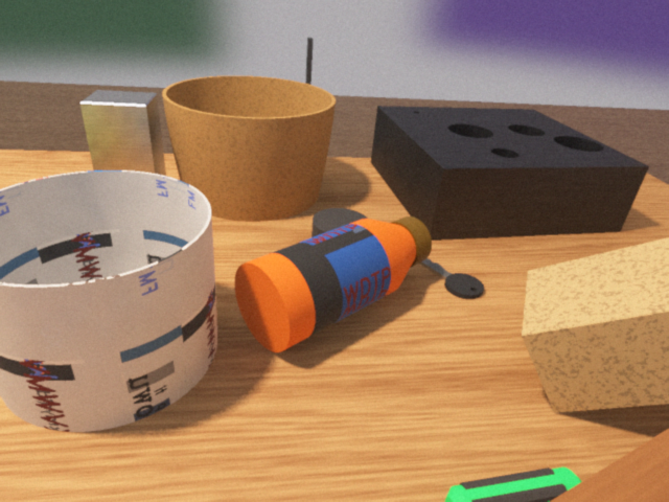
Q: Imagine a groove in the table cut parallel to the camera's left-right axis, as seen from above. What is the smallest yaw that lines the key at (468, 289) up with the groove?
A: 61 deg
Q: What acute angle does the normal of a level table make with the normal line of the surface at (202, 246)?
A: 90 deg
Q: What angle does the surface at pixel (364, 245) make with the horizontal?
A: 26 deg
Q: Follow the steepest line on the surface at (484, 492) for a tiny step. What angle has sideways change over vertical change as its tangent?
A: 82 deg
